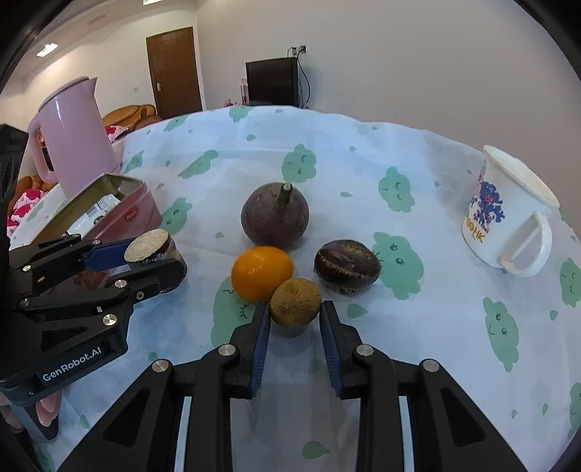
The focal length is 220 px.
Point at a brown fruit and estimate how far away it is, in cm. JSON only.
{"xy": [295, 301], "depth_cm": 11.0}
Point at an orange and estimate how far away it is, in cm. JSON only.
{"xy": [262, 272], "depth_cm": 12.8}
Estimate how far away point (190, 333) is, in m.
0.126
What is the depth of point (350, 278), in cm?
13.0
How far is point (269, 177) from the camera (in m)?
0.250
